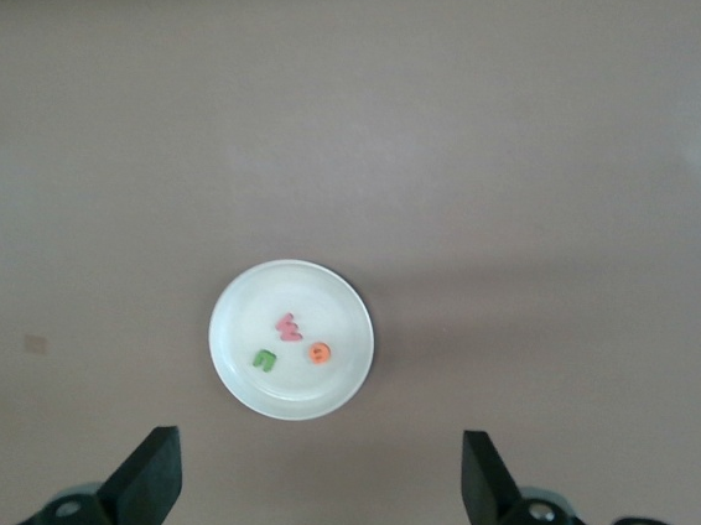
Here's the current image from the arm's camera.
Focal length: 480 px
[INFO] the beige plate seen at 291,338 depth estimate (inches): 23.5
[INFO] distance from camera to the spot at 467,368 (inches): 23.2
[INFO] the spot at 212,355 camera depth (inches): 23.0
